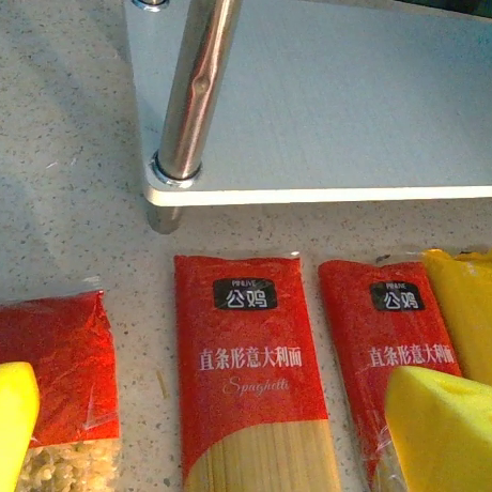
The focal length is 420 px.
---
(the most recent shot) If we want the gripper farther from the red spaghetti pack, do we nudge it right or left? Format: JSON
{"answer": "left"}
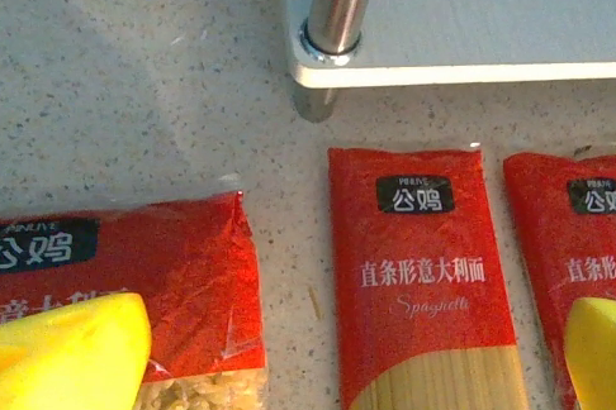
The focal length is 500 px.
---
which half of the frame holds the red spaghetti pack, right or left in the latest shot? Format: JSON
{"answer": "right"}
